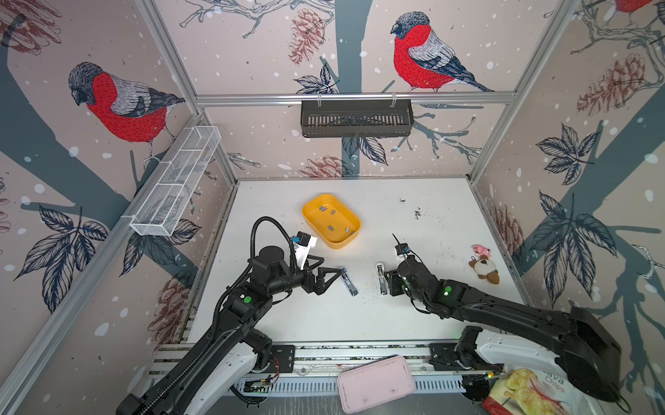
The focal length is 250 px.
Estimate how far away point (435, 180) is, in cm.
125.0
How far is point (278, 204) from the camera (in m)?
1.142
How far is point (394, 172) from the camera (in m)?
1.257
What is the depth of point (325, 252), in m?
0.990
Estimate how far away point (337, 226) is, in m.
1.062
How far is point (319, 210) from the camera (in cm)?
111.3
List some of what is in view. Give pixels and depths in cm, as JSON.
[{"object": "black hanging wire basket", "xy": [340, 119], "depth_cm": 107.4}, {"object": "brown plush toy keychain", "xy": [480, 262], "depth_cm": 91.9}]
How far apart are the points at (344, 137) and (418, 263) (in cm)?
67.5
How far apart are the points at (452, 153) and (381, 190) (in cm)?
37.2
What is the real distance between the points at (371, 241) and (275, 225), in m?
0.481
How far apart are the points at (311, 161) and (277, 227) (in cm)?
63.2
